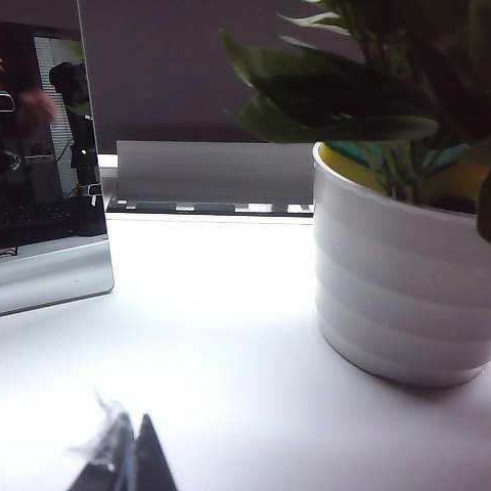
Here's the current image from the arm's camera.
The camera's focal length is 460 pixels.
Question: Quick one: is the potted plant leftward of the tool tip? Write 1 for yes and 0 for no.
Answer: 0

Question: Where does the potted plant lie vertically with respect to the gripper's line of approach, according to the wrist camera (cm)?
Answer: 3.4 up

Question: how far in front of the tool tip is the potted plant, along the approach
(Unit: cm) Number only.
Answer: 12.2

